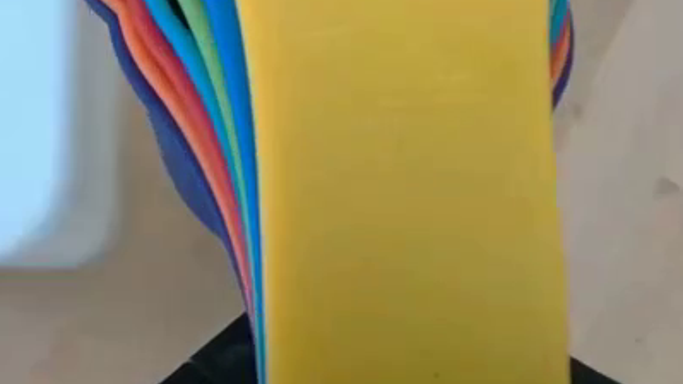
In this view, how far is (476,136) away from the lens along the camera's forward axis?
70 millimetres

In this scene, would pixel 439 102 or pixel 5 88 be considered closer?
pixel 439 102

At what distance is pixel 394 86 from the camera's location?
6.9 cm

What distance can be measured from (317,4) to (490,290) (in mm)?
40

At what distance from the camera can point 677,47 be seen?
0.920ft

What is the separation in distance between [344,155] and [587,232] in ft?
0.700

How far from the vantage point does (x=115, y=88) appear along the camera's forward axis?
23.1cm

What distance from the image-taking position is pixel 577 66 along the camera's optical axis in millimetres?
270

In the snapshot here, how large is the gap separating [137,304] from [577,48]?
0.229 meters

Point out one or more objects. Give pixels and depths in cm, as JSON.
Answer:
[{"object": "stacked handles", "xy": [408, 369], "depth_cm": 6.3}, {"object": "fanned handles", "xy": [194, 93], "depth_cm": 8.6}]

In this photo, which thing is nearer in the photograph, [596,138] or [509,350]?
[509,350]

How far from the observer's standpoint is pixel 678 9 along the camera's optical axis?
28.6 centimetres

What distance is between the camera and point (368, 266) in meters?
0.064

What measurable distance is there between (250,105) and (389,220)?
0.91 inches

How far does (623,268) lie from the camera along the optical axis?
248 millimetres

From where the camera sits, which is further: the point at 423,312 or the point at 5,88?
the point at 5,88

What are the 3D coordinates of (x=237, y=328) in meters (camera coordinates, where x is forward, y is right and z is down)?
(0.084, -0.016, 0.021)

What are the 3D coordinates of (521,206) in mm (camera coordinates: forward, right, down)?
(69, 22, 2)
